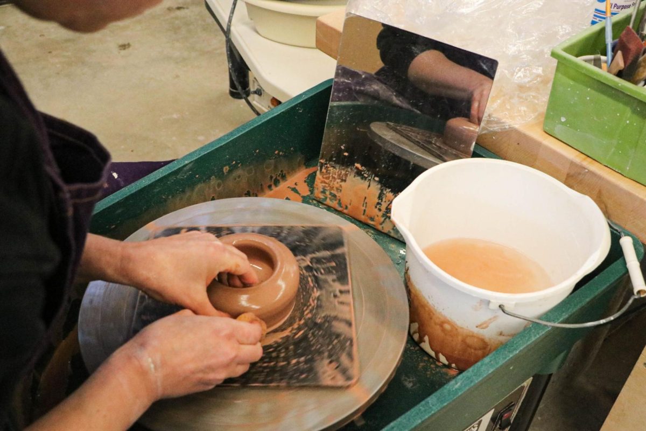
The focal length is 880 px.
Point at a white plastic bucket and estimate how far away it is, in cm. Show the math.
Pixel: (501, 222)
Edge pixels: (410, 327), (563, 185)
Span in the image = √((563 - 410)² + (327 - 185)²) = 209 px
True span ≈ 24.5 cm
Distance = focal length × true span / span in the image = 880 × 24.5 / 209 = 103.2 cm
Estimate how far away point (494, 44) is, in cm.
117.7
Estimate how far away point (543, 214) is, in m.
1.060
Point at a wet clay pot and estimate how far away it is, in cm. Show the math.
Pixel: (269, 284)
Edge pixels: (254, 313), (269, 237)
Span in the image = √((269 - 254)² + (313 - 237)²) = 77 px
True span ≈ 8.4 cm
Distance = focal length × true span / span in the image = 880 × 8.4 / 77 = 96.0 cm
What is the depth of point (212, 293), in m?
0.940
